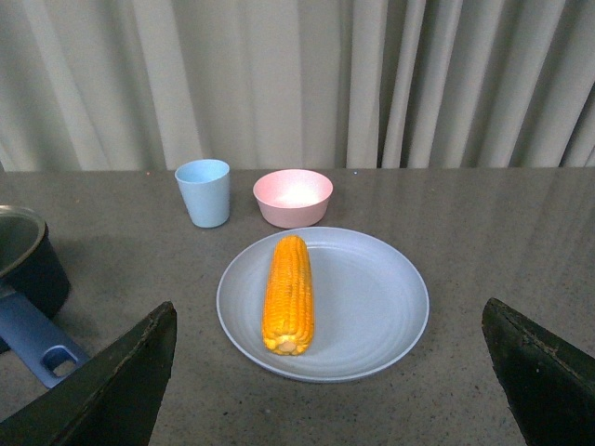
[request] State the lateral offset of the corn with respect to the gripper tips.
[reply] 1.7 cm to the left
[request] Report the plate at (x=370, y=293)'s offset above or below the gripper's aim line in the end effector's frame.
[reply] 20.6 cm down
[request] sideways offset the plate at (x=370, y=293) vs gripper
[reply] 7.4 cm to the right
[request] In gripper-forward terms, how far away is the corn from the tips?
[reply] 18.4 cm
